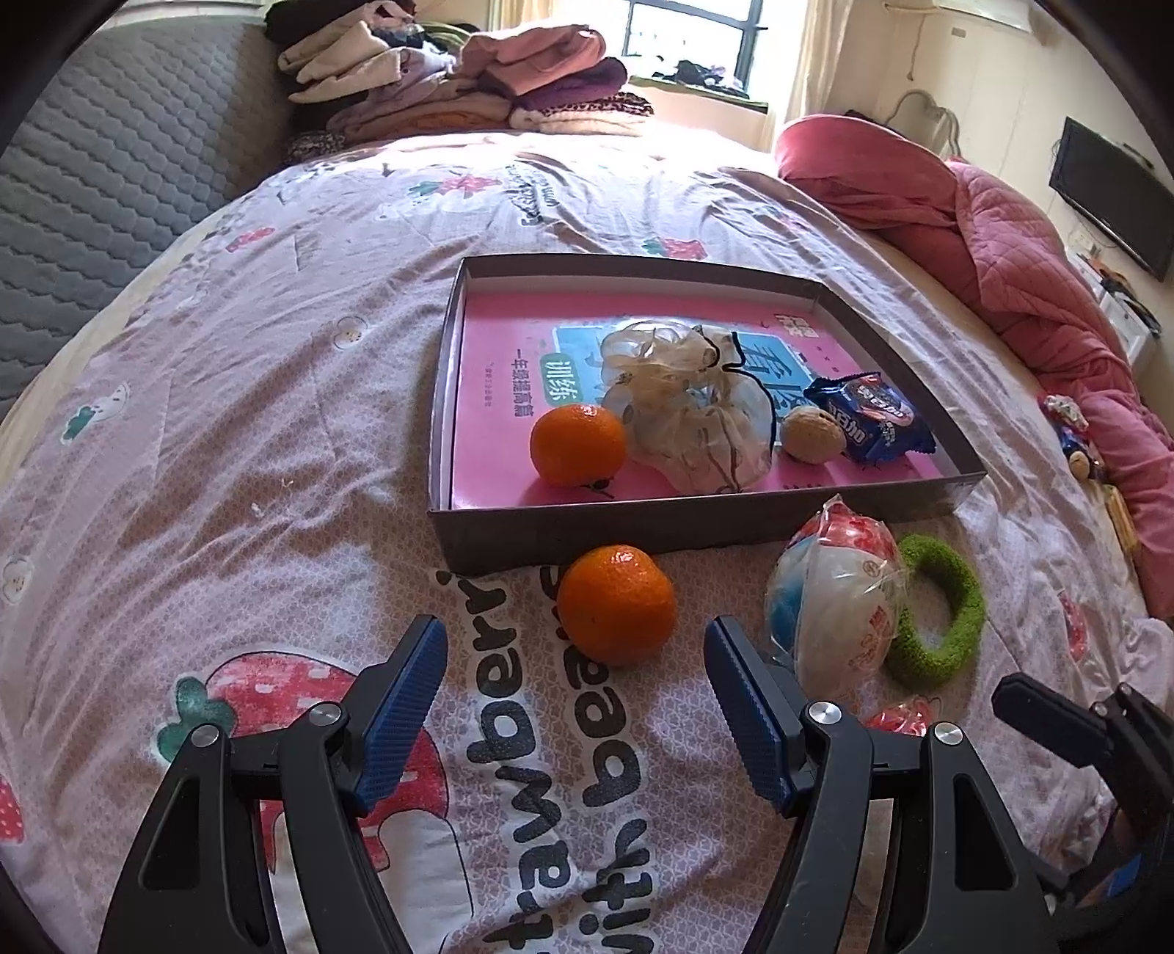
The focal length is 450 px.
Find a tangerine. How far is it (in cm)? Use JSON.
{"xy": [617, 604], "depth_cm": 13.5}
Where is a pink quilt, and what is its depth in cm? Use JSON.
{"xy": [817, 150], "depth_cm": 59.0}
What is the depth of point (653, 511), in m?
0.157
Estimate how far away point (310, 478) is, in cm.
18.8
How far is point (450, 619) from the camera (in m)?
0.156
